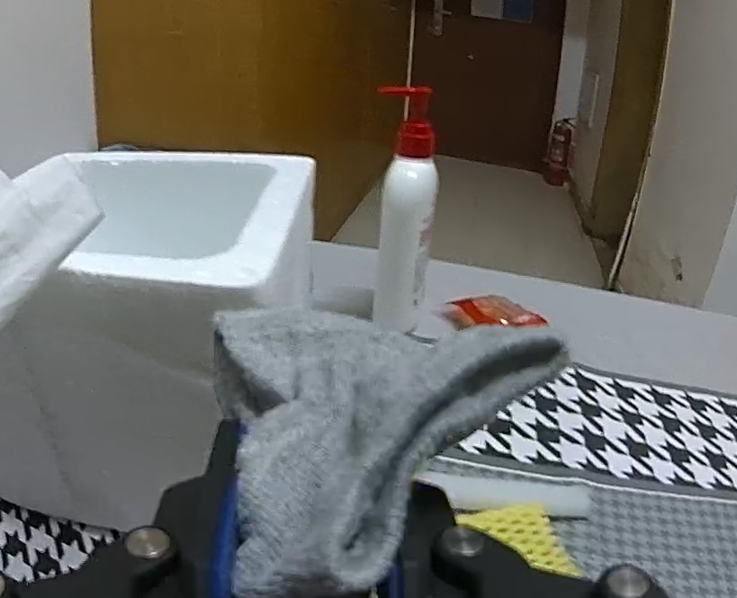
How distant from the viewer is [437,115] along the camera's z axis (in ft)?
12.37

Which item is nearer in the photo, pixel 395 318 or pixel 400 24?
pixel 395 318

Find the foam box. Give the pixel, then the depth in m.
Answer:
(157,313), 0.187 m

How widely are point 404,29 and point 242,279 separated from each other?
3578 mm

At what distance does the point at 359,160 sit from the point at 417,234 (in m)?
2.38

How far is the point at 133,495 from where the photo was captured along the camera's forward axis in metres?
0.24

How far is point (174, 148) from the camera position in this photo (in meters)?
1.54

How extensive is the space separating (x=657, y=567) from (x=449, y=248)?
228.9 centimetres

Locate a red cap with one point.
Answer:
[416,139]

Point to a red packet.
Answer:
[490,312]

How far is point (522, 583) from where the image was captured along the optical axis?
0.07m

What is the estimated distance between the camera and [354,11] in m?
2.13

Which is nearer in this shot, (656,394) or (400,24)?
(656,394)

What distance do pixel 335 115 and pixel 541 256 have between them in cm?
115.6

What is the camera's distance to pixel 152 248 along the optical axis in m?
0.34

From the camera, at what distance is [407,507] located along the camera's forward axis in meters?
0.09

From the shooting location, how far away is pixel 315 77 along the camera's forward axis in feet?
5.96

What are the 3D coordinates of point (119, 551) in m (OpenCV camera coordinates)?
(-0.037, 0.039, 0.072)

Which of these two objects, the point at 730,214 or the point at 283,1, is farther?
the point at 283,1

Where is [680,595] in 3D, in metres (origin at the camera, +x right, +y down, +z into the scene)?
(0.185, 0.167, 0.246)

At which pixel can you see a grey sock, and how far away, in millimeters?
[355, 421], 101 millimeters
